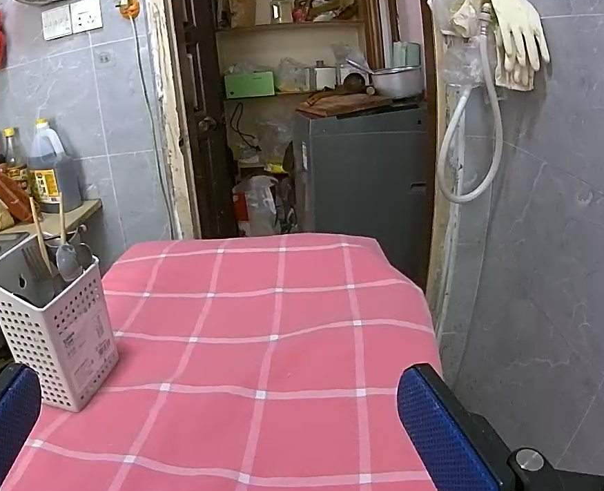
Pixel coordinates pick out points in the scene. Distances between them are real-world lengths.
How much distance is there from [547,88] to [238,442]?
2.712 ft

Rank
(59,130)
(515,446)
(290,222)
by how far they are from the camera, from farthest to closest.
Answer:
(290,222) > (59,130) > (515,446)

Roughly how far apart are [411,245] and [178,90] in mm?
992

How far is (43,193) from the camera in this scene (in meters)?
0.942

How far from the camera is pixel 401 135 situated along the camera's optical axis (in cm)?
139.5

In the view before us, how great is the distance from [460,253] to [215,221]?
3.720ft

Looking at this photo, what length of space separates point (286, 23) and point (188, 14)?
0.623 m

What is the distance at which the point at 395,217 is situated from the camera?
4.938 feet

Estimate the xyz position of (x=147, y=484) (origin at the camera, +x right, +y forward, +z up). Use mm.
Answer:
(-117, 291, -197)

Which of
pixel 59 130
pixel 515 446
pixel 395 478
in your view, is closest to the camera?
pixel 395 478

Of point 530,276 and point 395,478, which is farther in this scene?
point 530,276

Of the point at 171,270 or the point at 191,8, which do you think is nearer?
the point at 171,270

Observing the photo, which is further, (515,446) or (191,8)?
(191,8)

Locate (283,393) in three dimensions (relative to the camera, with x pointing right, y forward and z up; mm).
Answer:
(-15, 415, -150)

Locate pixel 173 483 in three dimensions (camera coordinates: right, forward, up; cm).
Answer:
(-9.6, 29.7, -19.6)

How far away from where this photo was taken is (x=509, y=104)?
2.919 ft

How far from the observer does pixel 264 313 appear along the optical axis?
1.851ft

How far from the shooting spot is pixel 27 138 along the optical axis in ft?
3.166

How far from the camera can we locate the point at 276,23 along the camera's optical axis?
2.002 m

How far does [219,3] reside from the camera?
1.932 metres

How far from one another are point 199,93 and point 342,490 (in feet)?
5.565

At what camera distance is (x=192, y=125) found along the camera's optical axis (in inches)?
43.20

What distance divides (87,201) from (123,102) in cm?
28.8
